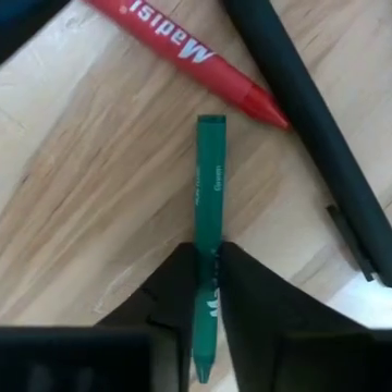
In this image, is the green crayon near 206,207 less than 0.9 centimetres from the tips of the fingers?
no
